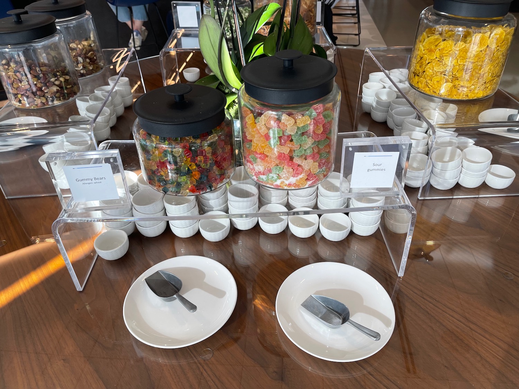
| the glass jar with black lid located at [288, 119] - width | 17.6 cm |
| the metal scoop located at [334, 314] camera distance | 103.6 cm |
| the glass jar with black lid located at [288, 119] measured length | 25.1 cm |
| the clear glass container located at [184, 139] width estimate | 18.1 cm |
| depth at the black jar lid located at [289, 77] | 93.5 cm |
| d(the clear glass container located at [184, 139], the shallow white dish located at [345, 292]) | 44.2 cm |
